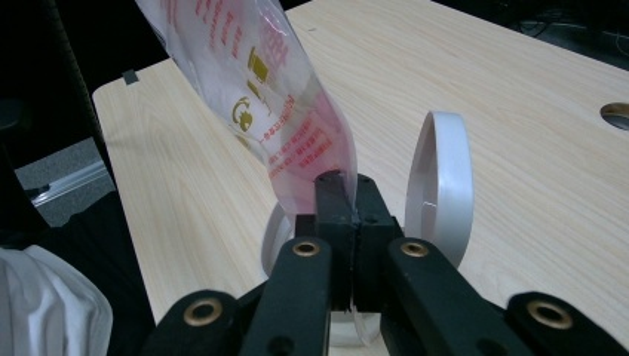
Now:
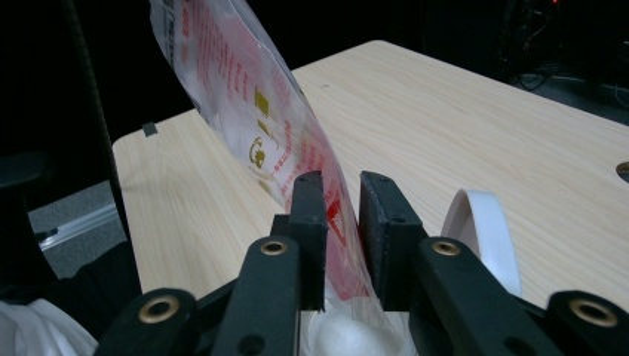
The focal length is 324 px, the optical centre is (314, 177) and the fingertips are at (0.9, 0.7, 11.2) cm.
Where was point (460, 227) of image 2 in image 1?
[430, 157]
